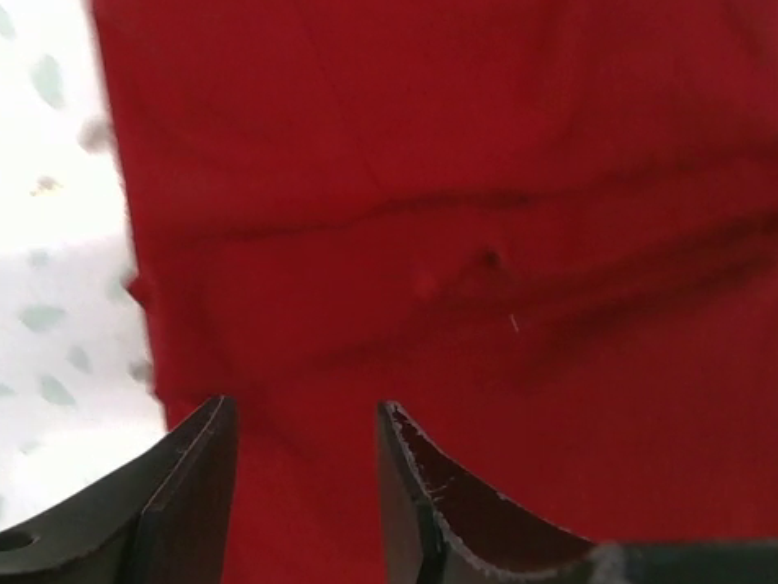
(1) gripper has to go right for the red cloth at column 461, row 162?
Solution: Yep.
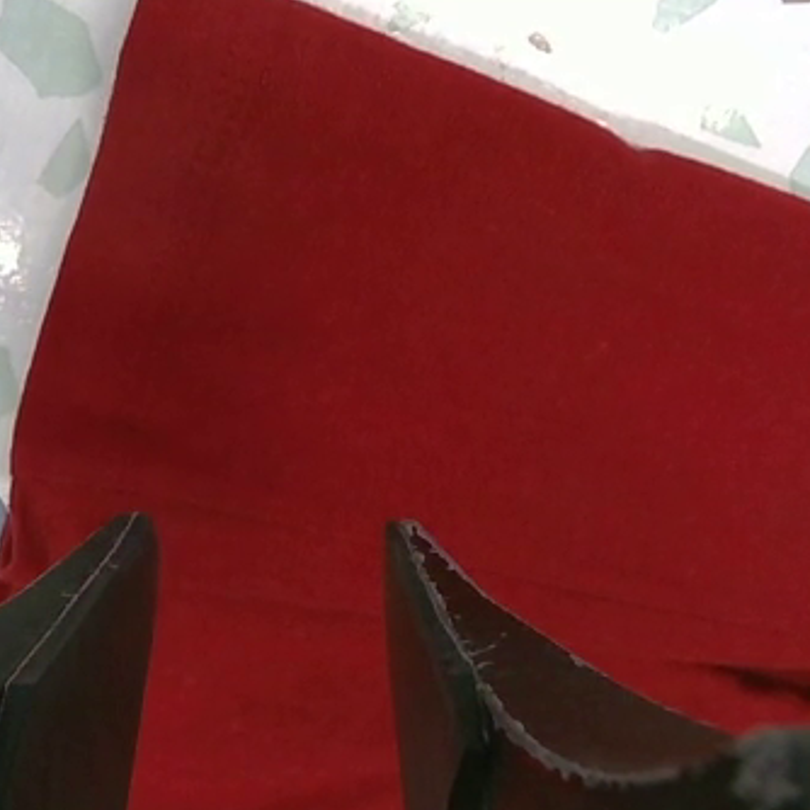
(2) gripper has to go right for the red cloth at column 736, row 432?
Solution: Yep.
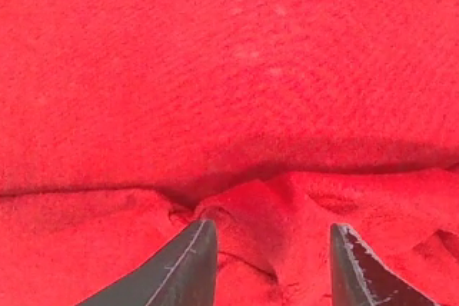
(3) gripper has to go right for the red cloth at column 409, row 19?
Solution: Yep.
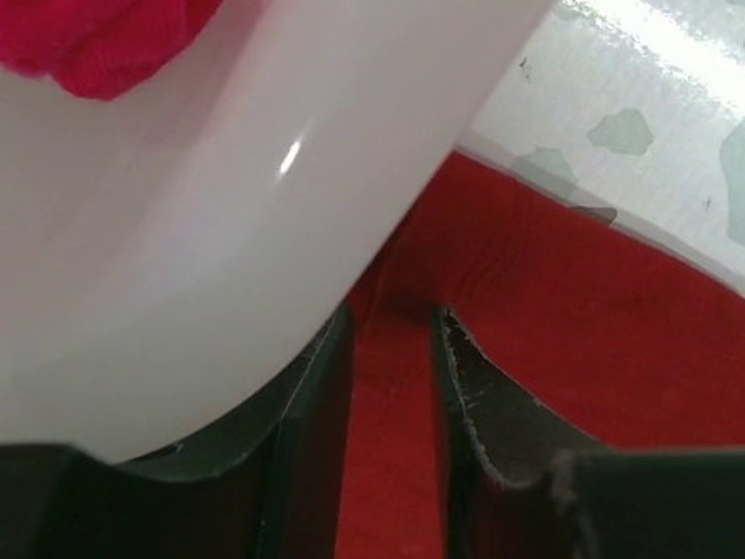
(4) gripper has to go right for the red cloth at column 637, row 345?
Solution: Yep.
